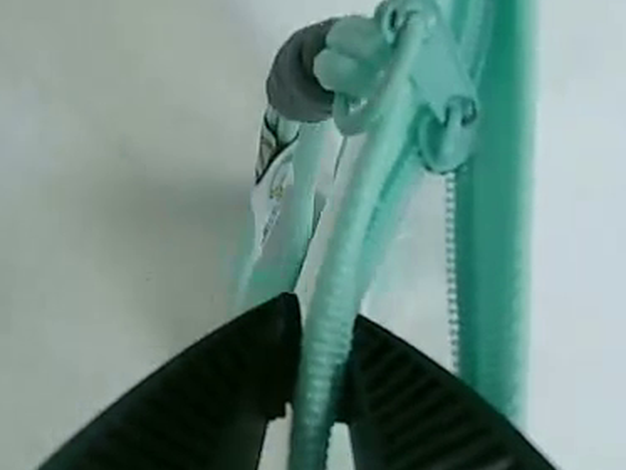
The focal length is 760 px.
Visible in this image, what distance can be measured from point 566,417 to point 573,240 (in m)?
0.083

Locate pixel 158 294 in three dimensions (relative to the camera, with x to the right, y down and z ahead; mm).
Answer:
(-63, 24, 315)

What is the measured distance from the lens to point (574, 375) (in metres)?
0.364

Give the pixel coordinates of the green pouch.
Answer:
(514, 145)

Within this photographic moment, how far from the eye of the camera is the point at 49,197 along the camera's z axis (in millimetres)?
305

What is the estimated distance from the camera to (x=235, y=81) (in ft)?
1.066

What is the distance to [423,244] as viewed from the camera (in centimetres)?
34.3

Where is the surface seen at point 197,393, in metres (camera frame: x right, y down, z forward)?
(-0.016, 0.023, 0.110)

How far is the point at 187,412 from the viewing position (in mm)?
105

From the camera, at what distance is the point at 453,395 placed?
0.356 ft

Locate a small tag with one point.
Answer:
(274, 187)

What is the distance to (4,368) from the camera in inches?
11.81

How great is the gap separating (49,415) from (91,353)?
28mm

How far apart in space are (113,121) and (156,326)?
0.086m

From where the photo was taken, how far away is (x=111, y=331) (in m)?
0.310

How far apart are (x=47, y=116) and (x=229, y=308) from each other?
10.7 cm
